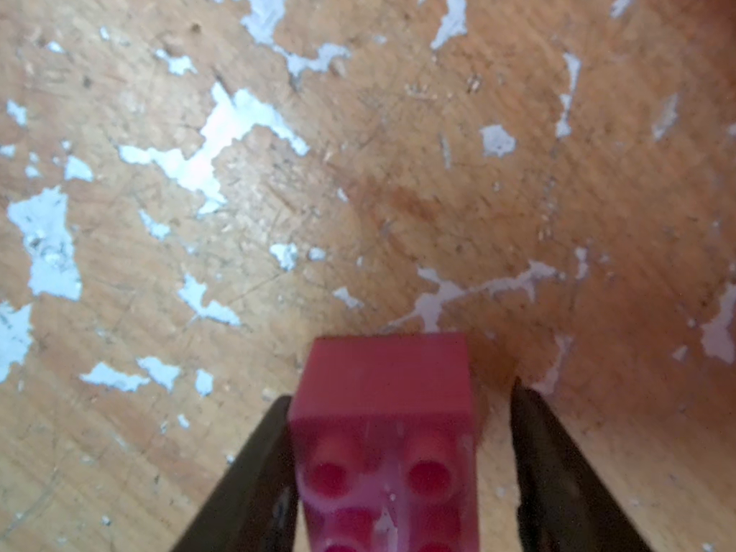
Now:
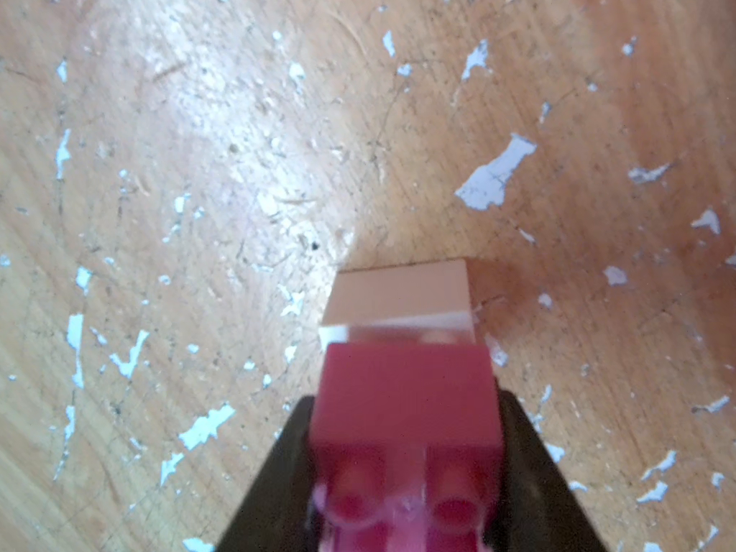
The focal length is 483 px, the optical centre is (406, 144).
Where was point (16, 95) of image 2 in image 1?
out of view
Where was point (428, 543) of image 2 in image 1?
moved
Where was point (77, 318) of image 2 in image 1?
out of view
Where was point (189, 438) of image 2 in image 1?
out of view
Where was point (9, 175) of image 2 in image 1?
out of view
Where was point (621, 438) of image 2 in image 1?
out of view
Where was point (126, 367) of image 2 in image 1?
out of view
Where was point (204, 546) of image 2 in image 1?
out of view
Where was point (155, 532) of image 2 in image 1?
out of view
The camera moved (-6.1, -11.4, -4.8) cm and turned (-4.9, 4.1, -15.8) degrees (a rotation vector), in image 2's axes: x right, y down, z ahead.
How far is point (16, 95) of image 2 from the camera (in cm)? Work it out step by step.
Same point in image 1: out of view, so can't triangulate
Depth ≈ 10.5 cm
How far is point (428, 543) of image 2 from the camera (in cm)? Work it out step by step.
Same point in image 1: it moved, so can't triangulate
Depth ≈ 7.9 cm
